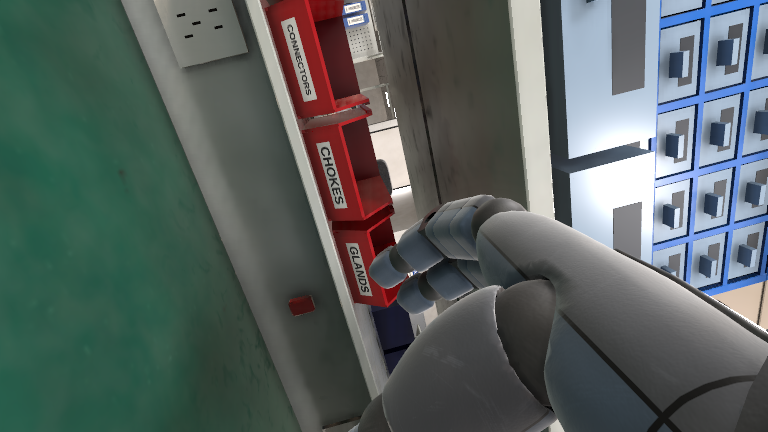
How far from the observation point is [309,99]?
0.356 meters

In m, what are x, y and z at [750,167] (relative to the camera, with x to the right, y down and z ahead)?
(0.422, -0.056, 0.433)

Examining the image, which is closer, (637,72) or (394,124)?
(637,72)

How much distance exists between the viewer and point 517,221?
0.312 ft

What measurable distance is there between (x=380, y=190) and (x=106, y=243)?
0.278m

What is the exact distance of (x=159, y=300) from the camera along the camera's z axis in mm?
360

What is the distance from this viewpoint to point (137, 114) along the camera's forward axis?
1.332 ft

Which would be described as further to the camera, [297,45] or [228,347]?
[228,347]

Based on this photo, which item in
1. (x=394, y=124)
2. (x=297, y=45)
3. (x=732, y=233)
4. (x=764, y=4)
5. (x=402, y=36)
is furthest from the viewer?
(x=394, y=124)

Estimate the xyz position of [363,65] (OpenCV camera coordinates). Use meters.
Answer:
(-0.872, -6.399, 16.004)

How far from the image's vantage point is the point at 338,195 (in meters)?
0.388

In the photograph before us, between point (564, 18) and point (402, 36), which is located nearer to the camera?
point (564, 18)

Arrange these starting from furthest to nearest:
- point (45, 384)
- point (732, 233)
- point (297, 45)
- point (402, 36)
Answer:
1. point (402, 36)
2. point (732, 233)
3. point (297, 45)
4. point (45, 384)

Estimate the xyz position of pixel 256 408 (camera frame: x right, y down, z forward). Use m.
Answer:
(-0.174, 0.262, 0.513)

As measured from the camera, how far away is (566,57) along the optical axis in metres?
0.267

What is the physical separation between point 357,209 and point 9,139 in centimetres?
26.2

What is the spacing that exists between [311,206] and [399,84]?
1.481ft

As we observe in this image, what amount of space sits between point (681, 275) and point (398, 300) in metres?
0.471

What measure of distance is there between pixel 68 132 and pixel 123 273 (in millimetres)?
121

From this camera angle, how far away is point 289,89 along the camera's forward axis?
1.187 ft

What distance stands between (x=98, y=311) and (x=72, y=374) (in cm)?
4.9

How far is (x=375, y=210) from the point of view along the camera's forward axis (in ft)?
1.314

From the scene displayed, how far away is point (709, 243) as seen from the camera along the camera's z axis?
0.462 metres
